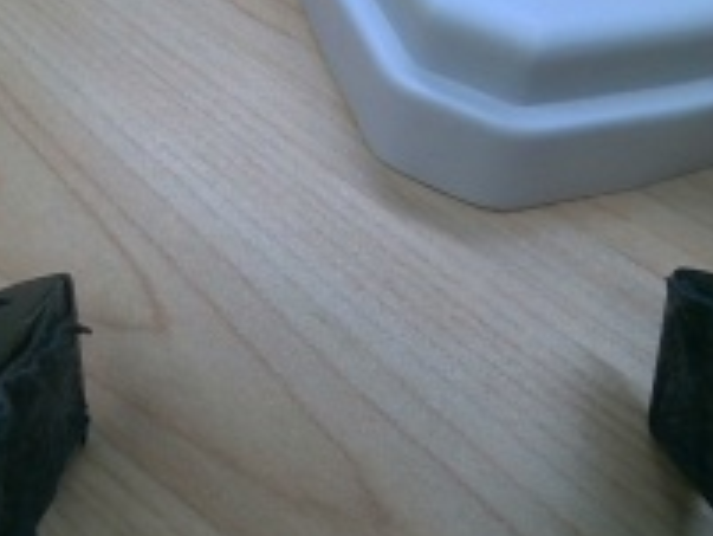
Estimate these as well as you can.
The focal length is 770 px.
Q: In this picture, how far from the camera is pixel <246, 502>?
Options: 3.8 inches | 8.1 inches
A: 3.8 inches
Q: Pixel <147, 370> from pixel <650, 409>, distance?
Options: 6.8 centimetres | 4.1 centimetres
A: 6.8 centimetres
